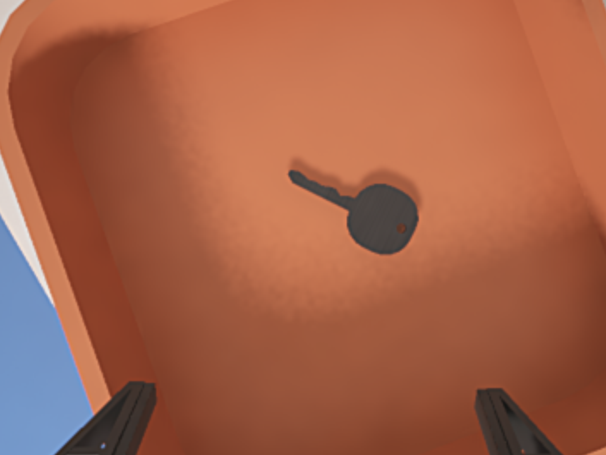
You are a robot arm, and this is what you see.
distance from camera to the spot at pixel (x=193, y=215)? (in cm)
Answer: I'd say 24.2cm.
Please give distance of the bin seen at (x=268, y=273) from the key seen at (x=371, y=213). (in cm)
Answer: Close to 4.8cm.
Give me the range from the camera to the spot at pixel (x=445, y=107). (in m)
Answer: It's 0.240m away.
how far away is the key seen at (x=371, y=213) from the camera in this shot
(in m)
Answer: Roughly 0.237m.
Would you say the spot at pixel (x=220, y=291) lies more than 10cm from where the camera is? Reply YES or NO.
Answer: YES
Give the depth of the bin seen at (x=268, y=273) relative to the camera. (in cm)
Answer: Depth: 24.1cm.
